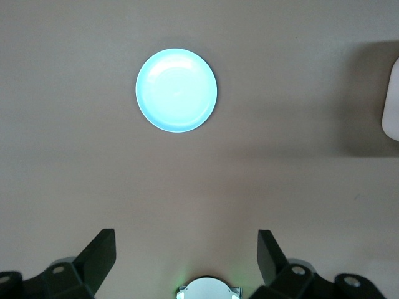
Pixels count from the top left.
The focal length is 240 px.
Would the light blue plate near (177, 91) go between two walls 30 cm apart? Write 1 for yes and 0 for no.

1

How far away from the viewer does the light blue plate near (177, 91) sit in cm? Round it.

56

